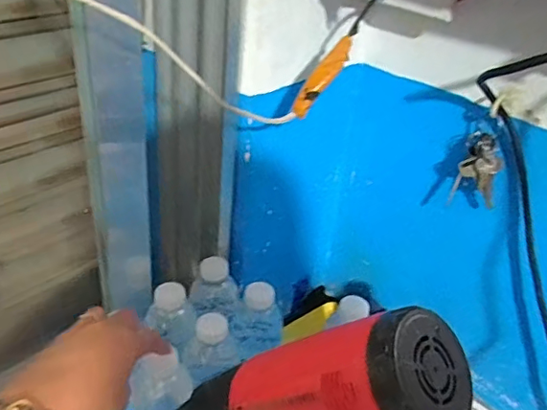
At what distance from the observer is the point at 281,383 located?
0.327 m

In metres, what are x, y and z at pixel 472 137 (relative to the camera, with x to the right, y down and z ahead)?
(0.214, -0.073, 0.577)

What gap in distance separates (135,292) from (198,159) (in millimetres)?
163

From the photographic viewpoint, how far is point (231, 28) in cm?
51.5

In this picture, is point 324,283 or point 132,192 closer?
point 132,192

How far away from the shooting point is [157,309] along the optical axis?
1.851ft

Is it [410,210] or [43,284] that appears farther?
[43,284]

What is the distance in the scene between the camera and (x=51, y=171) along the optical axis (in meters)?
0.744

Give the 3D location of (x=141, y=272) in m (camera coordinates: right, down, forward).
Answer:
(-0.144, 0.073, 0.584)

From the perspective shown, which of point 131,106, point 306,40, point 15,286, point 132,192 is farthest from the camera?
point 15,286

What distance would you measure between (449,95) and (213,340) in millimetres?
369

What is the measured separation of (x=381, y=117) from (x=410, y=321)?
42.2 centimetres

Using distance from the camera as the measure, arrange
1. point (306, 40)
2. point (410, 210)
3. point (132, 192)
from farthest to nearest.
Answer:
1. point (410, 210)
2. point (306, 40)
3. point (132, 192)

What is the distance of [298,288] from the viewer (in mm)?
818

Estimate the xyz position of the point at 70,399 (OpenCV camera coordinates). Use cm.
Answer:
(-12.9, 12.4, 34.2)

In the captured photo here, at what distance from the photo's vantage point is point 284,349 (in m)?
0.341

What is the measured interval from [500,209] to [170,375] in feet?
1.276

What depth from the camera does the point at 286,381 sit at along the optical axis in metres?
0.323

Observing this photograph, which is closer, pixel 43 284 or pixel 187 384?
pixel 187 384

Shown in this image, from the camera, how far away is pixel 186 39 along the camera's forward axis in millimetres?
551

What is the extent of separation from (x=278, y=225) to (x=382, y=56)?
24.6 cm

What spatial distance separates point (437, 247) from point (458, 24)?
28.0cm

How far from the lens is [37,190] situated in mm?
742
